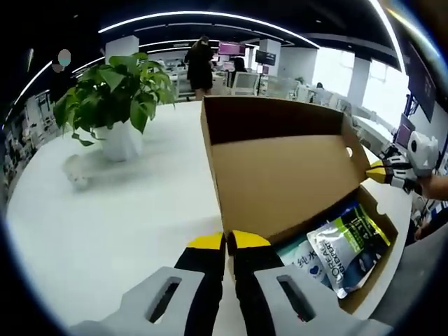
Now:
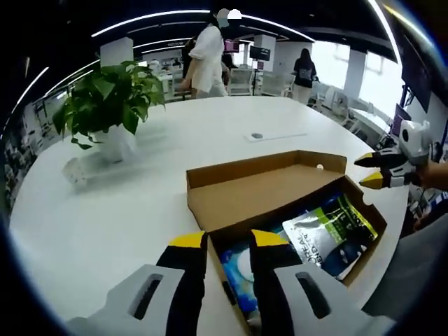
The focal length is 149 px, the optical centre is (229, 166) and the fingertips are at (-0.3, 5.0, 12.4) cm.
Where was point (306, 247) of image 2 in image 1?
[330, 258]
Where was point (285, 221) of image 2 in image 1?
[309, 232]
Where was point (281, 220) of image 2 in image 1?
[305, 231]
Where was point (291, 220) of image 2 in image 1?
[314, 231]
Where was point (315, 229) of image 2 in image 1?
[336, 239]
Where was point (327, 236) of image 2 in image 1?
[348, 246]
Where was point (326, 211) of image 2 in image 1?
[345, 222]
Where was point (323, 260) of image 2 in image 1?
[345, 270]
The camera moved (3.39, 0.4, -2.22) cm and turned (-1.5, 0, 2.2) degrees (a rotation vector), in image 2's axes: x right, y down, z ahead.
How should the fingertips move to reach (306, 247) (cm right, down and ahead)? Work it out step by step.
In image 1: (330, 258)
Lens distortion: too large to triangulate
Depth ≈ 16.2 cm
Right of the camera ≈ 10.7 cm
Down from the camera ≈ 11.2 cm
Offset = (right, down, depth) - fingertips = (10.7, 11.2, 16.2) - (-0.3, 5.0, 12.4) = (11.0, 6.2, 3.8) cm
Between the fingers? no
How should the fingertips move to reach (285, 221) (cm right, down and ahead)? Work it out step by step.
In image 1: (309, 232)
Lens distortion: too large to triangulate
Depth ≈ 20.2 cm
Right of the camera ≈ 8.4 cm
Down from the camera ≈ 8.3 cm
Offset = (right, down, depth) - fingertips = (8.4, 8.3, 20.2) - (-0.3, 5.0, 12.4) = (8.7, 3.3, 7.8) cm
Between the fingers? no
